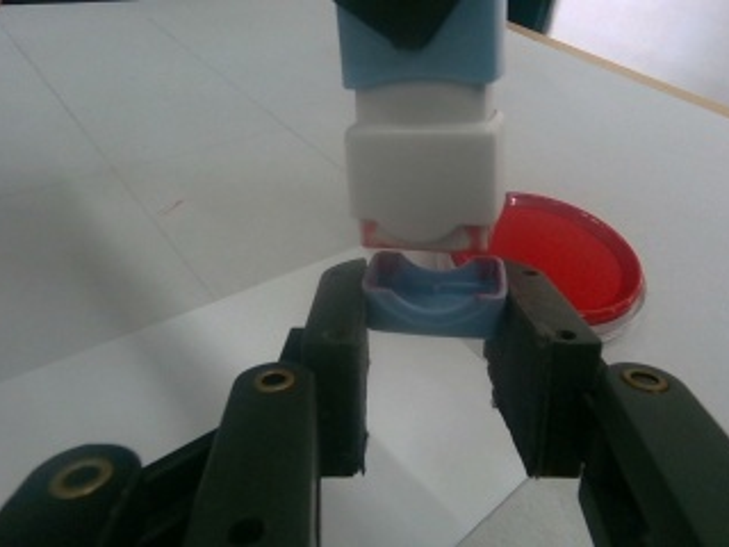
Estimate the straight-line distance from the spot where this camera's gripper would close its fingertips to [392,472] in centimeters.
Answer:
5.2

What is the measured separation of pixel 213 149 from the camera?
24.8 centimetres

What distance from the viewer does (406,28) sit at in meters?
0.077

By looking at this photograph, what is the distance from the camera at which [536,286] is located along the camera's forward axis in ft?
0.271

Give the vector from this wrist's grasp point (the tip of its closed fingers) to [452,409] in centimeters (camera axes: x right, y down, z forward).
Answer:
(1.3, 3.5, 3.8)

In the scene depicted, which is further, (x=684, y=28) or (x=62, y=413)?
(x=684, y=28)

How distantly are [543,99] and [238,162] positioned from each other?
224 millimetres

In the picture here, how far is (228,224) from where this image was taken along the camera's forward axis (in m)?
0.206

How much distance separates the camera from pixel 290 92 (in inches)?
12.05

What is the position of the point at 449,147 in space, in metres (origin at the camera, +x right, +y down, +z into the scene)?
(0.013, -0.019, 0.076)

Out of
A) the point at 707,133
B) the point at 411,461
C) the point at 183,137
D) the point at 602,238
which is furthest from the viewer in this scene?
the point at 707,133

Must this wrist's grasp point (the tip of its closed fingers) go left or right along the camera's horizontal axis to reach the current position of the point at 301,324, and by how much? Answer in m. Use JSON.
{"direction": "left", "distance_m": 0.034}

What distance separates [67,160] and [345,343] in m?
0.220

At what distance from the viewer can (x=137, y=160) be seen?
0.235 meters

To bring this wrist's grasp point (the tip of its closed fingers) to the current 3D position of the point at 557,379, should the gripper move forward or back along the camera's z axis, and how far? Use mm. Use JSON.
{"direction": "back", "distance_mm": 44}

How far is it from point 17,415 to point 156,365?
3.6 cm

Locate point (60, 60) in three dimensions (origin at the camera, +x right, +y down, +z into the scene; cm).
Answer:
(-18.3, -12.9, 30.4)

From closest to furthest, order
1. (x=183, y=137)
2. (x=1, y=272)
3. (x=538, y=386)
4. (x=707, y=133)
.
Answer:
(x=538, y=386) < (x=1, y=272) < (x=183, y=137) < (x=707, y=133)

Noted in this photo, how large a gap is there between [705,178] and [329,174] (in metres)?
0.218

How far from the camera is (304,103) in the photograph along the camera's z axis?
0.971ft

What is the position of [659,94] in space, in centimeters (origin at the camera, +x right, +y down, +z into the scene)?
(23.0, -13.9, 37.4)

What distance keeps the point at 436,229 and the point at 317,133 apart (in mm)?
205

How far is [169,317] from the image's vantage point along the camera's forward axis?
167 mm

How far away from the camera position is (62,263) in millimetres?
181

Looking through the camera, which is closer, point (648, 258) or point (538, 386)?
point (538, 386)

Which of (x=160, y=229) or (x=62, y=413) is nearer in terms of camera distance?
(x=62, y=413)

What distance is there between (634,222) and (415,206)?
0.658 feet
